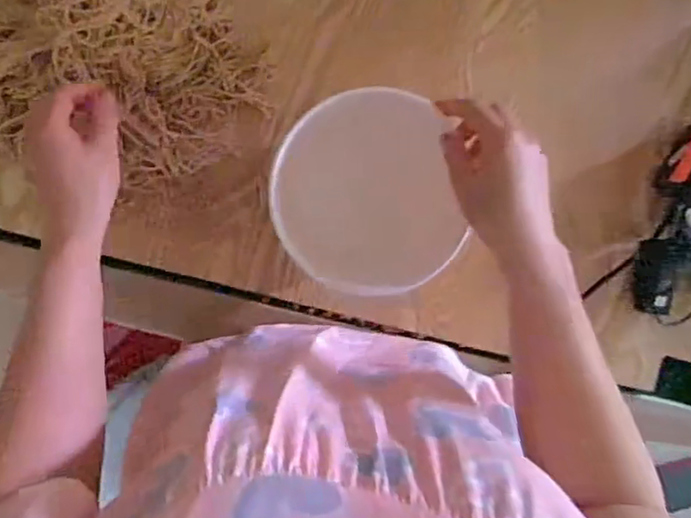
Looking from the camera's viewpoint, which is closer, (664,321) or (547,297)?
(547,297)

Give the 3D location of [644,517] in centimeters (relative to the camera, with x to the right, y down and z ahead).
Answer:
(19.4, 16.8, 43.1)

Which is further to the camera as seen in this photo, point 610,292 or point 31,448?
point 610,292

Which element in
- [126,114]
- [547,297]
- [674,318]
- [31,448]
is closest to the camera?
[31,448]

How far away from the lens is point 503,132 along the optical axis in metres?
0.445

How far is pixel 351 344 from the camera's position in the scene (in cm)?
53.7

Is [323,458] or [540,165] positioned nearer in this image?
[323,458]

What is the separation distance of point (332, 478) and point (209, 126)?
1.195ft

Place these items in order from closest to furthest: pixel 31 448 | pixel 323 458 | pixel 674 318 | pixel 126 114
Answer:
1. pixel 323 458
2. pixel 31 448
3. pixel 126 114
4. pixel 674 318

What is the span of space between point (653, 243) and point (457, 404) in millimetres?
347

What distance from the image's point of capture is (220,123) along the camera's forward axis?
57.8 centimetres

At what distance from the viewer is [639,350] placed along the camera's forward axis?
0.671 m

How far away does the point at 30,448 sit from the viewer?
0.400 m

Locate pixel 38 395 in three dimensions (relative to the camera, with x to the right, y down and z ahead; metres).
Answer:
(-0.213, 0.095, 0.412)

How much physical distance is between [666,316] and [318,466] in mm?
477

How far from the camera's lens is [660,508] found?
0.432m

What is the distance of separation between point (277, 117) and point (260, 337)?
221 mm

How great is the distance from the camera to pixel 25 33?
0.493 meters

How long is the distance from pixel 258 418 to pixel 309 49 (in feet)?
1.201

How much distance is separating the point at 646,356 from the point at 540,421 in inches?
10.77

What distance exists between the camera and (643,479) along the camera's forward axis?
440 millimetres

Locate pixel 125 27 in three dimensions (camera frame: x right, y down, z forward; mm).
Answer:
(-195, -205, 503)

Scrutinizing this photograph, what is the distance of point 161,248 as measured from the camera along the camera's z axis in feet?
1.902
